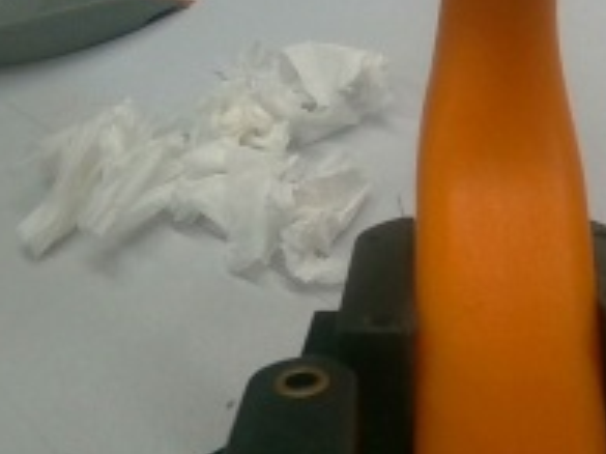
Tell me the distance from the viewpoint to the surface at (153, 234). Depth: 29.2 centimetres.
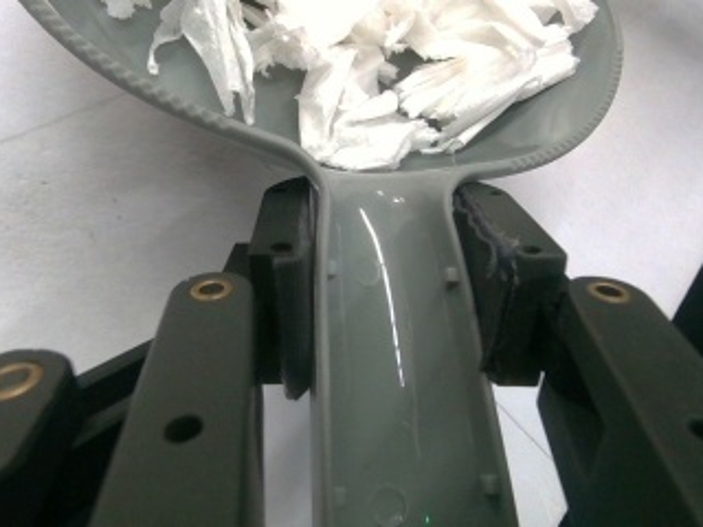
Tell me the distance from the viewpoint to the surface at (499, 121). Depth: 13.7 centimetres.
